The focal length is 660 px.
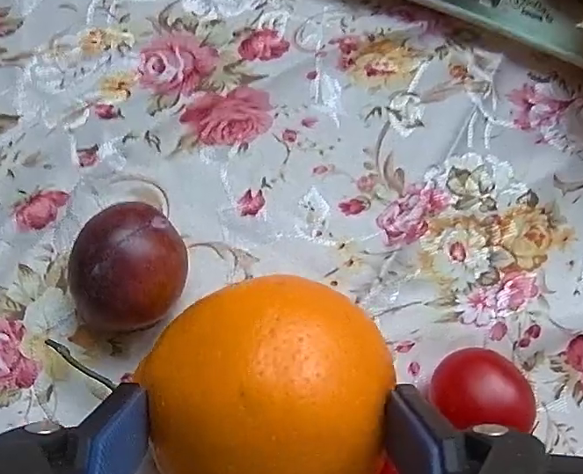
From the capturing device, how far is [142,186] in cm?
21.3

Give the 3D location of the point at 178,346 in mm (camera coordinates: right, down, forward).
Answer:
(-26, 25, 149)

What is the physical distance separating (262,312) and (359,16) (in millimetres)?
141

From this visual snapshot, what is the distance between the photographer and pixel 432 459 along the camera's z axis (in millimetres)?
105

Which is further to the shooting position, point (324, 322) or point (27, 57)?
point (27, 57)

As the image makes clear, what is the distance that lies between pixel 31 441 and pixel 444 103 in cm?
18.9

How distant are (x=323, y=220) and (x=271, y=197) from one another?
19 millimetres

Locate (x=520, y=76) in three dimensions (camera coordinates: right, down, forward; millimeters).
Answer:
(91, -64, 245)

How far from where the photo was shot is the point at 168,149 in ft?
0.710

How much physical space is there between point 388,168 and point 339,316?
0.089 meters

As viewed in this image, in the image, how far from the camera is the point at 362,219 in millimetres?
220

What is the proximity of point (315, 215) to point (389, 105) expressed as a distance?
0.051 metres

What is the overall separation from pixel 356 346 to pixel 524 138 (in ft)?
0.433

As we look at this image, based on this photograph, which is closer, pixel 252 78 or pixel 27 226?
pixel 27 226

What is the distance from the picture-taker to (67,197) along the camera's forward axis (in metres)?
0.206

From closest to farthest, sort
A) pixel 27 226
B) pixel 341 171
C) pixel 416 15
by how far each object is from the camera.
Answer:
pixel 27 226 → pixel 341 171 → pixel 416 15

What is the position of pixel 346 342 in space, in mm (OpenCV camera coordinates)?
(13, 24, 146)

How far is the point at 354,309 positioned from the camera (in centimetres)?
15.7

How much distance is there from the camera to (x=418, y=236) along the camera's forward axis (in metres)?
0.220

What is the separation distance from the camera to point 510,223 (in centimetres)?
22.7

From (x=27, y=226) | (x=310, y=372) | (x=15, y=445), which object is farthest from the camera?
(x=27, y=226)

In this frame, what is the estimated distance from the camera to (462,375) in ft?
0.627
